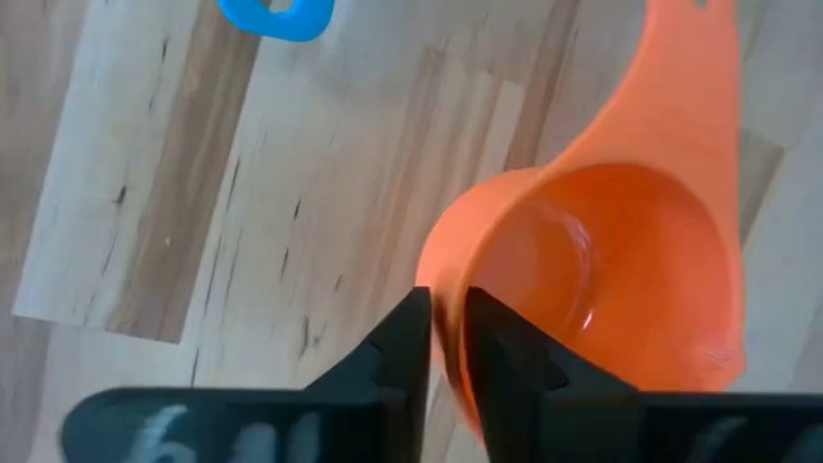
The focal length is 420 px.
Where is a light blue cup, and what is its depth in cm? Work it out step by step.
Location: (296, 25)
Opposite edges: (230, 20), (328, 20)
Span in the image = 328 - 230 = 98 px
Real span ≈ 2.5 cm
Distance = focal length * real span / span in the image = 420 * 2.5 / 98 = 10.7 cm
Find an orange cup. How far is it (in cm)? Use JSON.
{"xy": [593, 237], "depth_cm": 14.4}
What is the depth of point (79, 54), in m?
0.113
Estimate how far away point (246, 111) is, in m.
0.126
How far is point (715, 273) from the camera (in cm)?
12.1
